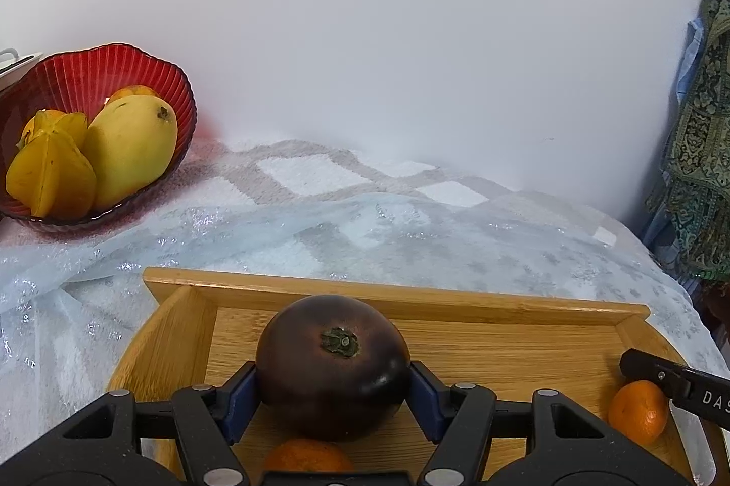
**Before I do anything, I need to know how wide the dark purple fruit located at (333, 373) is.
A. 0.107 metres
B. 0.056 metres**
B

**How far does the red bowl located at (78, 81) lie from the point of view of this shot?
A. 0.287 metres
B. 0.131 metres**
A

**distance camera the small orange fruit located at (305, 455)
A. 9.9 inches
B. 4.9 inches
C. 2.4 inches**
B

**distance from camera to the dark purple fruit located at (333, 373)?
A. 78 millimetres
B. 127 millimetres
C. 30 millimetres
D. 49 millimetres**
B

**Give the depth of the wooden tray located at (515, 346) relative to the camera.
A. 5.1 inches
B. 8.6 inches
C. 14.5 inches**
B

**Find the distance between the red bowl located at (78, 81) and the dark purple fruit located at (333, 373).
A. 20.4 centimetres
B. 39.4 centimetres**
B

